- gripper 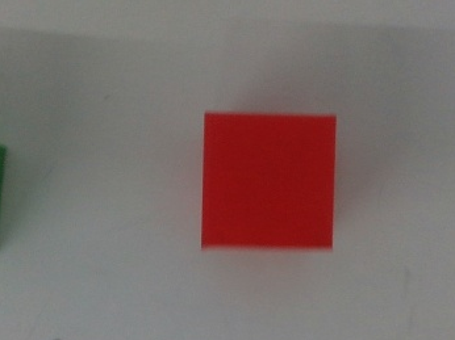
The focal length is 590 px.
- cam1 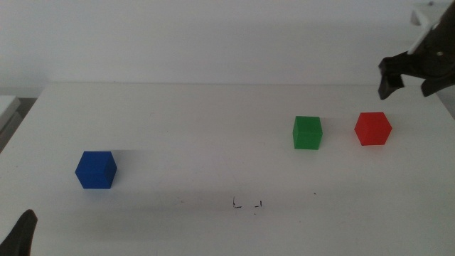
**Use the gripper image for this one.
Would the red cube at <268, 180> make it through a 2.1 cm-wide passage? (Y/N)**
N

